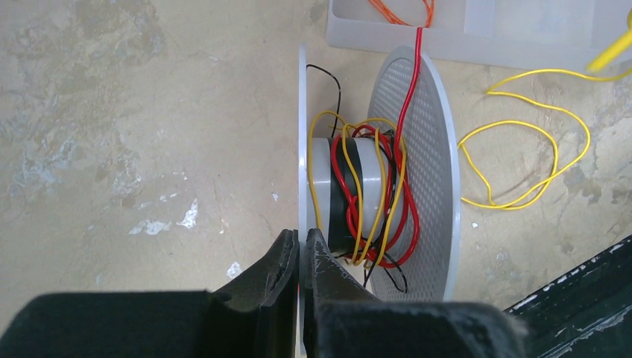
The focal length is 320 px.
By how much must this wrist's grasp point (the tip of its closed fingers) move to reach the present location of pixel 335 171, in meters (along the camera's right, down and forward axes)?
(0.016, -0.031, 0.035)

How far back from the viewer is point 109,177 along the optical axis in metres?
0.312

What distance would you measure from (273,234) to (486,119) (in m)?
0.254

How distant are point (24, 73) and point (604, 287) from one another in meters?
0.633

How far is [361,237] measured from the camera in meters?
0.183

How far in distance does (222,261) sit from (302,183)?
0.229 metres

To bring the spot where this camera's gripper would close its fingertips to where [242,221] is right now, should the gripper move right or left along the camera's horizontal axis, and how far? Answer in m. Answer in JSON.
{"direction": "left", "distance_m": 0.071}

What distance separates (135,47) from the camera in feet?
1.026

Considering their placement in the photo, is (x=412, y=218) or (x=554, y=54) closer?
(x=412, y=218)

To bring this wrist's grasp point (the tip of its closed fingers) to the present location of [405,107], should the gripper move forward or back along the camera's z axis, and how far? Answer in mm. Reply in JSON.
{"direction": "forward", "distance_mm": 24}

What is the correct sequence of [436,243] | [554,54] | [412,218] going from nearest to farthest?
[436,243] < [412,218] < [554,54]

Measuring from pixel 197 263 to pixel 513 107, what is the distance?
367mm

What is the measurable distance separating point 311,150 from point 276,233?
156 millimetres

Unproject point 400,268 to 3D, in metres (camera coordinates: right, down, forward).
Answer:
(0.045, 0.049, 0.180)

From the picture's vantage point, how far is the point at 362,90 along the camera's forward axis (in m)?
0.328

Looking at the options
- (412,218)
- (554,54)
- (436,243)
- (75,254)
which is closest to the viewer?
(436,243)

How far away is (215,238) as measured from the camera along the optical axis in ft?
1.049

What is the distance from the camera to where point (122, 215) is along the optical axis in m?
0.313

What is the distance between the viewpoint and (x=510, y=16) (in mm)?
337

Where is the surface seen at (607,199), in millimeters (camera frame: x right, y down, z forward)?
(313, 19, 347)

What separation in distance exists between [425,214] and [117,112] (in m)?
0.308

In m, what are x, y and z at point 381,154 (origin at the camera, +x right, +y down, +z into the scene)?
(0.035, -0.016, 0.186)

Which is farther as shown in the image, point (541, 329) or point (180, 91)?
point (541, 329)

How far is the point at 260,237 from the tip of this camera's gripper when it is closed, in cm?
18.5

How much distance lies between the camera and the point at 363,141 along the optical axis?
0.643 ft

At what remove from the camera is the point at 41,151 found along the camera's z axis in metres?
0.308

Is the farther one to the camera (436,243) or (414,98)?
(414,98)
